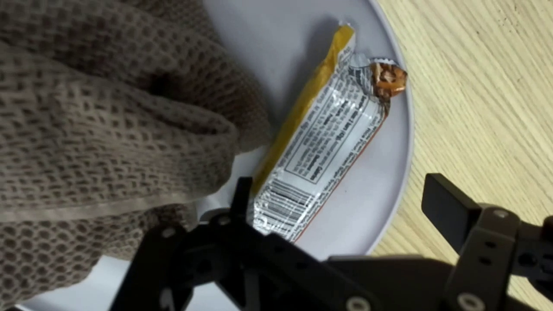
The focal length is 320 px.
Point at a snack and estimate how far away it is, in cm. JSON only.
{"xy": [340, 110], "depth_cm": 14.7}
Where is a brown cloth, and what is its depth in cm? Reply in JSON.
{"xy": [133, 113], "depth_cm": 10.3}
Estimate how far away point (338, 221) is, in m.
0.209
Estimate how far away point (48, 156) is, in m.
0.106
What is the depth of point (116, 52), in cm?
11.5
